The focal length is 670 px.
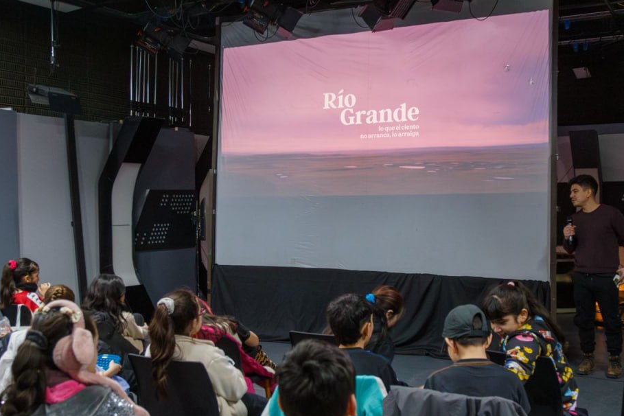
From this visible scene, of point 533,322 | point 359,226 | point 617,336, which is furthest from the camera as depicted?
point 359,226

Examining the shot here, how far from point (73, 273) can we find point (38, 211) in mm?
835

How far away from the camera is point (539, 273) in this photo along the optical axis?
5983 millimetres

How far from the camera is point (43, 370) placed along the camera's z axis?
6.49 ft

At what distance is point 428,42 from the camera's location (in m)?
6.49

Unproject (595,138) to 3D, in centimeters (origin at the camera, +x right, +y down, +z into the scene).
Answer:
(349, -85, 840)

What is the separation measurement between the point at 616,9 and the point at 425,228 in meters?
3.83

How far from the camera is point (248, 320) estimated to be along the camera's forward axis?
23.9 feet

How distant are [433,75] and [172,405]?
14.7ft

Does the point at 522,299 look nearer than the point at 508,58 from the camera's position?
Yes

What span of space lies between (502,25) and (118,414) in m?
5.29

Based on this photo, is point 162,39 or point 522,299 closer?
point 522,299

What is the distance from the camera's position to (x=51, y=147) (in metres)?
7.38

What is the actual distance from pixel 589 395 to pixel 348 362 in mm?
4014

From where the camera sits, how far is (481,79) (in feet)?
20.5

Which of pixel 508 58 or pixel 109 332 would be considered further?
pixel 508 58

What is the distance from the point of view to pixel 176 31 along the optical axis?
7.59 metres

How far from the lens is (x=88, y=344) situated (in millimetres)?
2058

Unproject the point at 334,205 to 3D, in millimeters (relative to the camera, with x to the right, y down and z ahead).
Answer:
(230, -23, 6877)

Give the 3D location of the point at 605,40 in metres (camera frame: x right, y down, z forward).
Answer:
(3.81, -2.17, 8.90)

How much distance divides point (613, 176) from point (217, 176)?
5.01 m

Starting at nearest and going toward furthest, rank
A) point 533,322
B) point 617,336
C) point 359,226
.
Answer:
point 533,322, point 617,336, point 359,226

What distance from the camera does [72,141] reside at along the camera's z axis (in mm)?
7495
